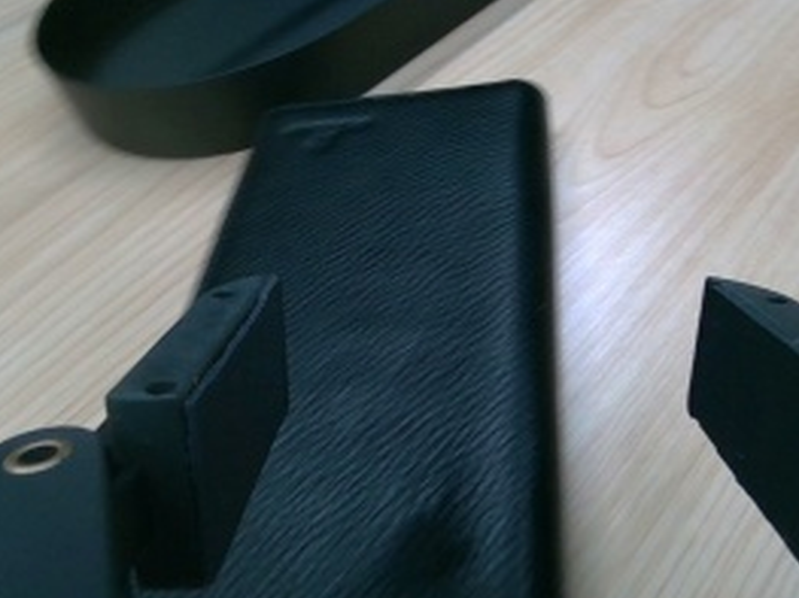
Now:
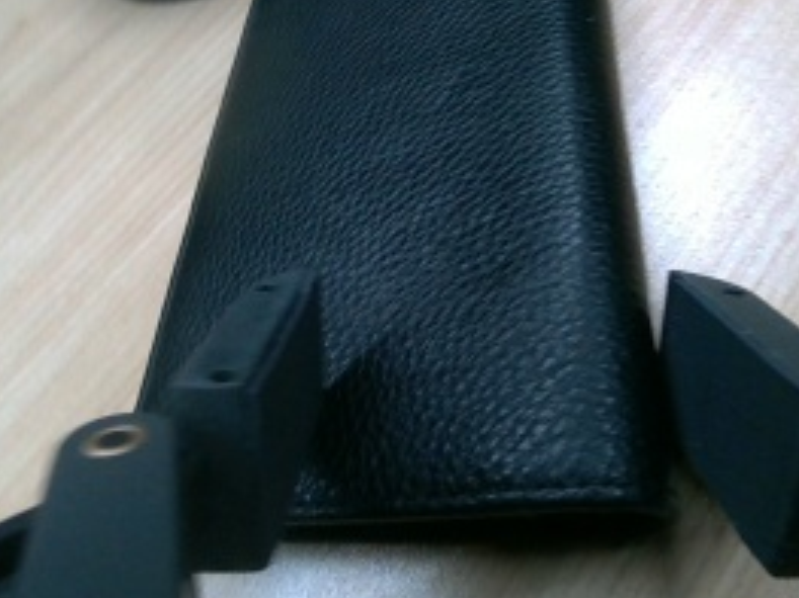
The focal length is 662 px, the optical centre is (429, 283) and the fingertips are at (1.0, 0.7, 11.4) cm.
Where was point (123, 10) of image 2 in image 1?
[95, 152]
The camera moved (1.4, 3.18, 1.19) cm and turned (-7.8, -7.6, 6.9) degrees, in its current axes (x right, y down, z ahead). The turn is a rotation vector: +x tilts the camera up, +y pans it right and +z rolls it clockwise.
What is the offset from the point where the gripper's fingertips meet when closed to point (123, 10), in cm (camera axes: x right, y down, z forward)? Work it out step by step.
In image 1: (95, 152)
Lens distortion: small
Without the rotation = (95, 152) rotated by (7.8, 7.6, -6.9) degrees = (172, 101)
Disparity in y = 101 - 10 = 91 px
Pixels from centre = 101 - 283 = -182 px
Depth = (focal length · move down - pixels from centre · move ahead) / disparity = (662 · 3.18 - (-182) · 1.19) / 91 = (2105.16 - (-216.58)) / 91 = 2321.74 / 91 = 25.5 cm
Right of the camera ≈ -12.0 cm
Down from the camera ≈ -10.7 cm
Offset = (right, down, depth) - fingertips = (-12.0, -10.7, 25.5) - (1.0, 0.7, 11.4) = (-13.0, -11.4, 14.1) cm
Would the fingertips close on that exact spot? no
